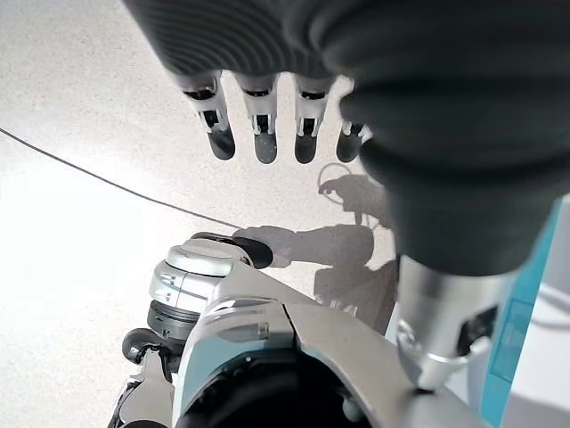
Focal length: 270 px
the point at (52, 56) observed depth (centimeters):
58.0
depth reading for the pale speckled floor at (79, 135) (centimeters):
59.4
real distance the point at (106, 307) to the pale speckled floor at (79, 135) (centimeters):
37.5
